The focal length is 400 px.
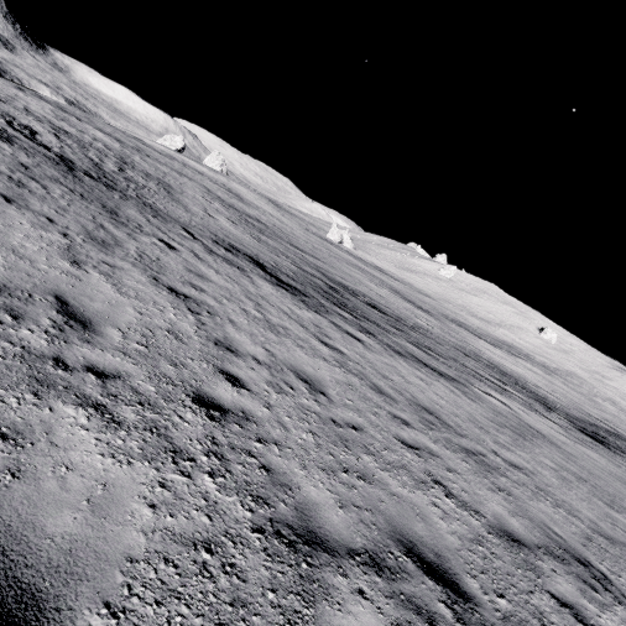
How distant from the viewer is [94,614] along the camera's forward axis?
2655 millimetres

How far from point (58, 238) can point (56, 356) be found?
4523 mm

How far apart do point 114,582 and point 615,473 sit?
19026mm

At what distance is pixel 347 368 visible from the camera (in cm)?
1011

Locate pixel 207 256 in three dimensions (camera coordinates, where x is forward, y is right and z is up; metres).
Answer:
(13.58, -3.48, 1.89)

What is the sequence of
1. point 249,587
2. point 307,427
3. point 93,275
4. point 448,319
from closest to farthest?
point 249,587 < point 307,427 < point 93,275 < point 448,319

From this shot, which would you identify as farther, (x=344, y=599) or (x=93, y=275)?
(x=93, y=275)

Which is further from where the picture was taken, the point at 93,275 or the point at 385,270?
the point at 385,270

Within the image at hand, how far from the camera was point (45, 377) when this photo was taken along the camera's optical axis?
443 cm

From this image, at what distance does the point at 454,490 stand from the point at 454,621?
2929 mm

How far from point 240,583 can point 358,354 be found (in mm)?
8875

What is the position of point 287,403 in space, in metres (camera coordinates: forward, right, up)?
(6.64, -0.39, -1.51)

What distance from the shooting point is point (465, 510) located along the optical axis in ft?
20.7

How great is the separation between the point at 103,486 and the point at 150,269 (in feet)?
21.9

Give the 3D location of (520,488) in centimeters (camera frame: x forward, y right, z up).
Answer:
(842, 459, -386)

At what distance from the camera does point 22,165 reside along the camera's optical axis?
39.5ft

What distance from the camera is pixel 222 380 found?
20.6ft

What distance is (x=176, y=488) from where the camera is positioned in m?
3.90

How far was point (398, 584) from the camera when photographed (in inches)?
162

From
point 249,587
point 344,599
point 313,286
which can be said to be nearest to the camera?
point 249,587

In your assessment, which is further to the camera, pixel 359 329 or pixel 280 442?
pixel 359 329

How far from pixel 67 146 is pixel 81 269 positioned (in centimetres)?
1533

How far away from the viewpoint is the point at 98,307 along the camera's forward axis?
647cm
